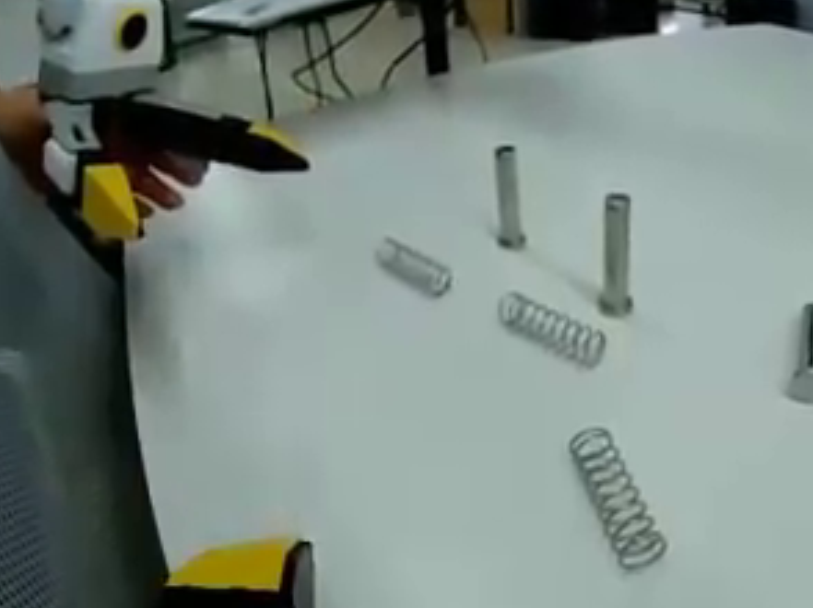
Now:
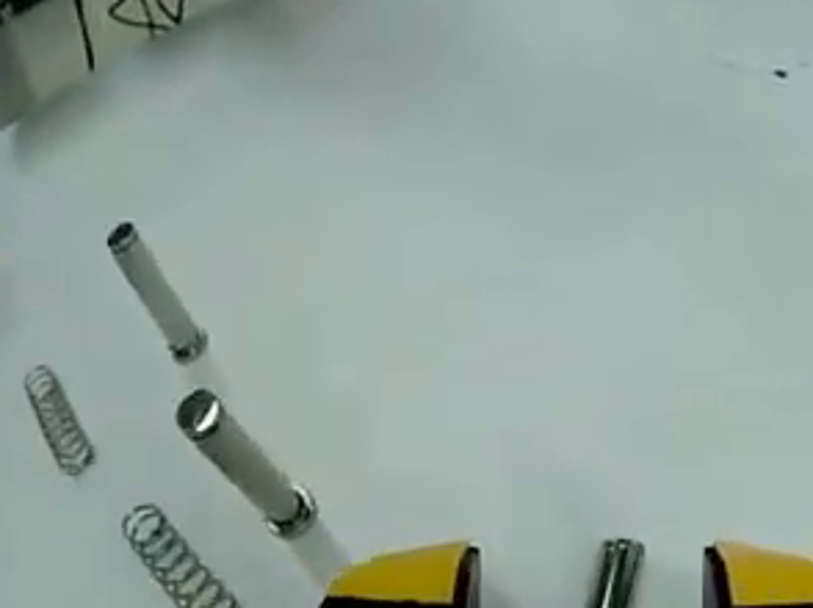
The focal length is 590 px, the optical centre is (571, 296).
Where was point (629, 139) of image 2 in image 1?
[767, 169]
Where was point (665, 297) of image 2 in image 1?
[805, 234]
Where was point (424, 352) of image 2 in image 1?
[676, 249]
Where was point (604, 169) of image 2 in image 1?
[756, 182]
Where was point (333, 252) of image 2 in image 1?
[599, 208]
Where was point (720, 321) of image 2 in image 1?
out of view
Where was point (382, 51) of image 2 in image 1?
[580, 117]
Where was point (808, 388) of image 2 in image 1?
out of view
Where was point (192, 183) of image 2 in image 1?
[466, 174]
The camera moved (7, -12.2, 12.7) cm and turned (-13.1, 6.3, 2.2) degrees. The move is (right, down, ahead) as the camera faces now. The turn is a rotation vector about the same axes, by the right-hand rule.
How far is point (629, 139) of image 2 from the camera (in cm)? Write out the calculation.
Match in image 1: (767, 169)
Lens distortion: too large to triangulate
Estimated depth: about 28.3 cm
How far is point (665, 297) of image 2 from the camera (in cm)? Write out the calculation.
Match in image 1: (805, 234)
Lens distortion: too large to triangulate
Estimated depth: about 21.1 cm
